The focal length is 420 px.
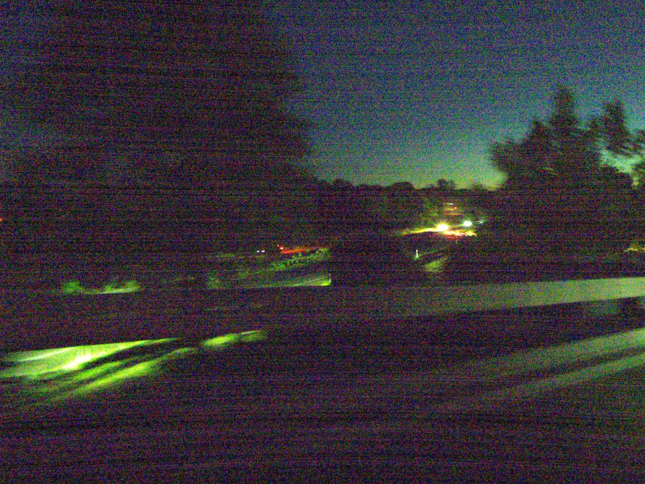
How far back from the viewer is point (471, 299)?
2449 centimetres

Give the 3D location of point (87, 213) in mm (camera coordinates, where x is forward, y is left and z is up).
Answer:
(10901, 5786, 689)

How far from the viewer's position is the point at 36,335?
8.34 m

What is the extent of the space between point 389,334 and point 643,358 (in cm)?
276

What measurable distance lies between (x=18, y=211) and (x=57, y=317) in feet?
68.6

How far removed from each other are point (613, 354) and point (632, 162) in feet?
30.9

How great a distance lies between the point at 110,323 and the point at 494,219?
24106 millimetres

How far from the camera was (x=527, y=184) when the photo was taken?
11668 millimetres

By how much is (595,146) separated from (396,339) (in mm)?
9864

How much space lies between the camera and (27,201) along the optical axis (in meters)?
11.1

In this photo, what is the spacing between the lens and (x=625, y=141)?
407 inches

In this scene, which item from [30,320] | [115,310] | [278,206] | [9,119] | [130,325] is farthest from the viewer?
[115,310]

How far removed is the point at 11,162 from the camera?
10906mm

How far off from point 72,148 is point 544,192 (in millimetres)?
14176

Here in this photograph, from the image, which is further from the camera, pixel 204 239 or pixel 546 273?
pixel 204 239

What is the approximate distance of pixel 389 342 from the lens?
2.43m

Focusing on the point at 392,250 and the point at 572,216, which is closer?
the point at 572,216

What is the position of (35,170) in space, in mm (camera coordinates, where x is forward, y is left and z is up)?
(10809, 6965, 1683)

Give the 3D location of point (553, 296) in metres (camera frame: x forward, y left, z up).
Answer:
(11.87, -6.77, -1.55)

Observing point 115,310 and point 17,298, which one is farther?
point 115,310

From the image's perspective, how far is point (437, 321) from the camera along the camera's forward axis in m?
2.71

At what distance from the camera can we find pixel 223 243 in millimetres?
20632

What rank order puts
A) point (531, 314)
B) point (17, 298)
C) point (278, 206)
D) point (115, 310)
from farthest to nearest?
point (115, 310), point (278, 206), point (17, 298), point (531, 314)
